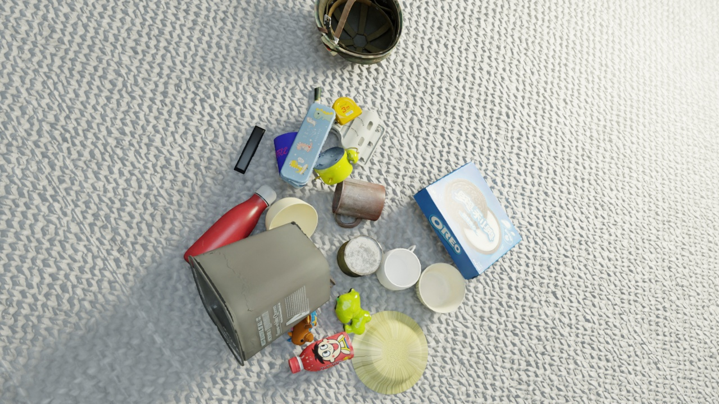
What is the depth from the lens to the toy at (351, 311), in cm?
116.3
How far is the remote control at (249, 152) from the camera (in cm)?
119.8
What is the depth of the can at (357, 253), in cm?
117.5
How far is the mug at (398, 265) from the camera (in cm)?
119.7
